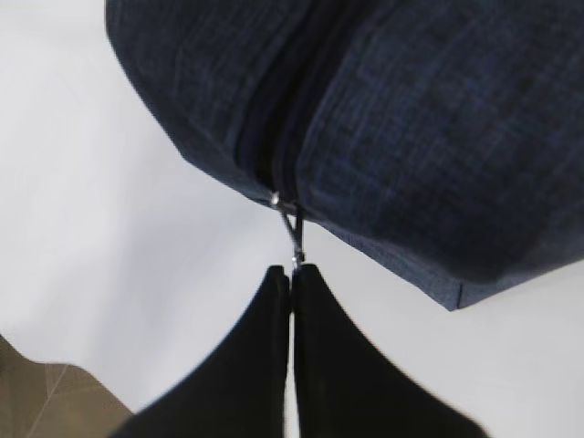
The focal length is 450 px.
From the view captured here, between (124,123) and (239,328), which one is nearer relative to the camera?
(239,328)

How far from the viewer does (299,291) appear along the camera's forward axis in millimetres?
101

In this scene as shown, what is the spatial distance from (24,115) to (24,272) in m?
0.133

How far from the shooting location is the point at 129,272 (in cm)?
31.3

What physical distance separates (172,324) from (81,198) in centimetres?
12.5

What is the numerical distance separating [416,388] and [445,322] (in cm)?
18.2

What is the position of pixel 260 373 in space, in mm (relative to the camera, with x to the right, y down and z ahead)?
(-5, 27, 71)

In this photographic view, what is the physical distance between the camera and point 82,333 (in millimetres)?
315

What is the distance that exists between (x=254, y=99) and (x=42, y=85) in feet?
1.174

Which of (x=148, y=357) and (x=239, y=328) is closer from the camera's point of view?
(x=239, y=328)

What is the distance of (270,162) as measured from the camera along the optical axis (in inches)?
4.03

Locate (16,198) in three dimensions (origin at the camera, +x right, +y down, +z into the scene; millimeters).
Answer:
(-223, -3, 363)

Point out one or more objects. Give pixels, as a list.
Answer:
- dark navy lunch bag (438, 119)

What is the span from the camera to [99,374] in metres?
0.303

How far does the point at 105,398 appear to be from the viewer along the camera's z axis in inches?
11.67

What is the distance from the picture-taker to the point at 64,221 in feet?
1.122

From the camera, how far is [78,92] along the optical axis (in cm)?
36.3

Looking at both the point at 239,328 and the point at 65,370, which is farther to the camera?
the point at 65,370
